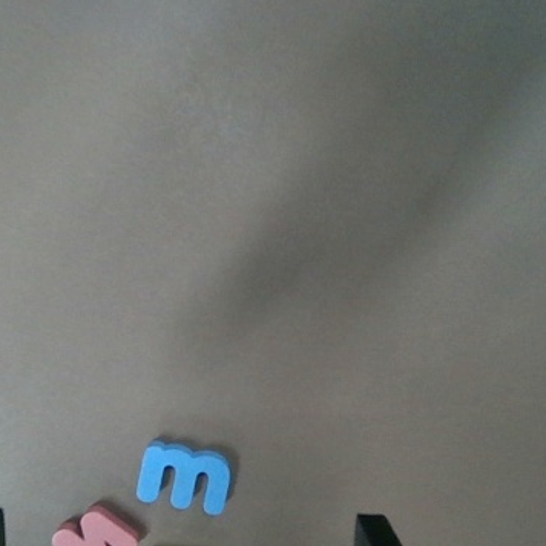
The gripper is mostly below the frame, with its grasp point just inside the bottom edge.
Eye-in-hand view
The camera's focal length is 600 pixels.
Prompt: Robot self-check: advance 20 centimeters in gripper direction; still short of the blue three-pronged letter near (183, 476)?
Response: No.

